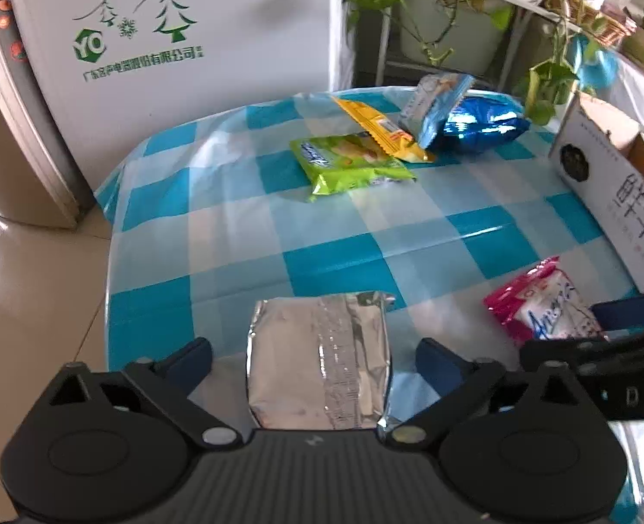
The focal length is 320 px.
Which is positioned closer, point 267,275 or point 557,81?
point 267,275

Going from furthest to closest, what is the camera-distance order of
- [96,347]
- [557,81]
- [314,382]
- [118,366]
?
[96,347]
[557,81]
[118,366]
[314,382]

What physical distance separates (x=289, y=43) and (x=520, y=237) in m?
0.29

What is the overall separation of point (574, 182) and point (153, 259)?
1.167ft

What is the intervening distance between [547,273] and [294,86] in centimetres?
32.1

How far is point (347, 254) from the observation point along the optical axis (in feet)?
0.61

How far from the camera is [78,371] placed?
2.78 inches

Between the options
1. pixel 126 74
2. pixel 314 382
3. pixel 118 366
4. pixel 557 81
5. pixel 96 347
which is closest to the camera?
pixel 314 382

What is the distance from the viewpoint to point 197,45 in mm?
294

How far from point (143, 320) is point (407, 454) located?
159 millimetres

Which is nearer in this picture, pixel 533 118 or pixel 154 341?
pixel 154 341

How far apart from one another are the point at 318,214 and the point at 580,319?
0.593 ft

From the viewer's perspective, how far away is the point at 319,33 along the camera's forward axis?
0.28 metres

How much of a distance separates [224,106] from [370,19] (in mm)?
345

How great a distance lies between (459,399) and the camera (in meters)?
0.07

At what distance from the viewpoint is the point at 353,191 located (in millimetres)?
221

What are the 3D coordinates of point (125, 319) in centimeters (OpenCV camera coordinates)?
(-11.4, 3.3, 16.0)

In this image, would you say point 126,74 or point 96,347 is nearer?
point 126,74

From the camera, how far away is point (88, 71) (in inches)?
12.54

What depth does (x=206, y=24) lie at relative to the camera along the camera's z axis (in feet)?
0.89

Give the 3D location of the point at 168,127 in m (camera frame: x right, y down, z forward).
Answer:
(-0.222, -0.197, 0.402)

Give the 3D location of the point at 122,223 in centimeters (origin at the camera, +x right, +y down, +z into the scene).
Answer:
(-14.9, -2.9, 20.7)

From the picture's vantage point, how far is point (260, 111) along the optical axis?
0.31 meters
